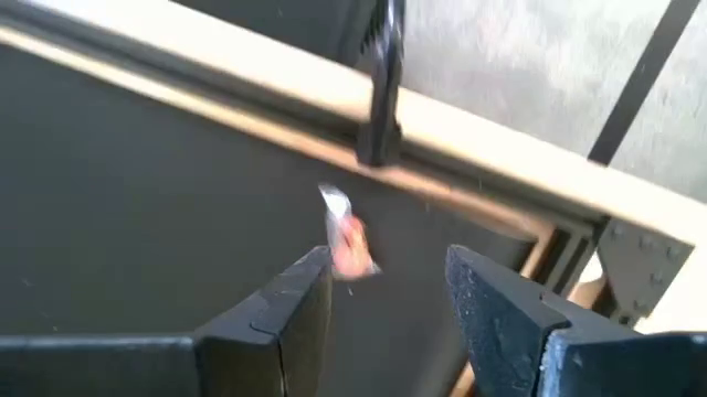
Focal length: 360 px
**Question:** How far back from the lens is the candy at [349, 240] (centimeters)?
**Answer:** 24.5 cm or so.

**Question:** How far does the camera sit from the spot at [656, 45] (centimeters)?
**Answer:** The spot at [656, 45] sits about 89.3 cm away.

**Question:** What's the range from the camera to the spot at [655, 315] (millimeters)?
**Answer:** Estimated at 247 mm.

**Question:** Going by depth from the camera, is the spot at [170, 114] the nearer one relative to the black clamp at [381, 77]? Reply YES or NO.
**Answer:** NO

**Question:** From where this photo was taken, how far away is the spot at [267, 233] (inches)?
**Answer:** I'd estimate 10.0 in.

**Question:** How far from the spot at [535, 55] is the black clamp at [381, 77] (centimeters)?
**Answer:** About 90.0 cm.

